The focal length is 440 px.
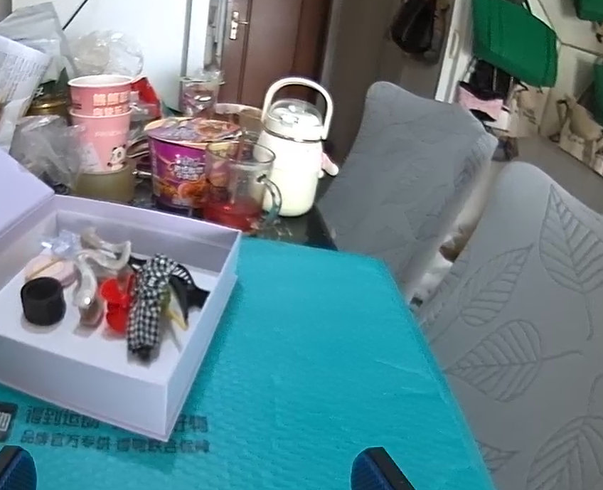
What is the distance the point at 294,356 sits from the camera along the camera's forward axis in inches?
14.85

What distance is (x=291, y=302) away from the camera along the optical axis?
441 mm

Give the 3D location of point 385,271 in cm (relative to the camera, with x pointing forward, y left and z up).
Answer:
(51.9, -10.1, -2.9)

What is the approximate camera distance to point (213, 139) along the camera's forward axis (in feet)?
1.851

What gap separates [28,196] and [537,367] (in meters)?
0.586

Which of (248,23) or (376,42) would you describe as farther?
(248,23)

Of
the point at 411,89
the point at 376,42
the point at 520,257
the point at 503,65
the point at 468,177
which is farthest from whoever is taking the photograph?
the point at 376,42

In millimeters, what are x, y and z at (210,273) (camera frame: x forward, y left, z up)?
(454, 96, -30)

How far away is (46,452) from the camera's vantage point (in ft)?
0.761

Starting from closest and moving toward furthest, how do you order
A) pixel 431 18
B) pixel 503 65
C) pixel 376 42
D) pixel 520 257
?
1. pixel 520 257
2. pixel 503 65
3. pixel 431 18
4. pixel 376 42

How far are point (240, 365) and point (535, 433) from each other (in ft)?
1.075

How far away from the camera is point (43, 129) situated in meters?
0.428

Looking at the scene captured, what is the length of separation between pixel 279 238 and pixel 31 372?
374 millimetres

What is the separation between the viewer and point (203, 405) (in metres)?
0.308

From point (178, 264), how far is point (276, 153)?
0.727 feet

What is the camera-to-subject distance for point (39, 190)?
16.38 inches

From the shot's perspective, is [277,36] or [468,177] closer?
[468,177]

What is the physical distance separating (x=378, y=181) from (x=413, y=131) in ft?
0.438

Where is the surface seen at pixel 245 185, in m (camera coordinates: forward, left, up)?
(0.514, 0.064, 0.071)

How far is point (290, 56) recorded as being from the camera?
12.327 feet

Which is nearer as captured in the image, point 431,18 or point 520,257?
point 520,257

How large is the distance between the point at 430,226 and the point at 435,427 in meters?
0.455

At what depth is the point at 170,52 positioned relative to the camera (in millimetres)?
999
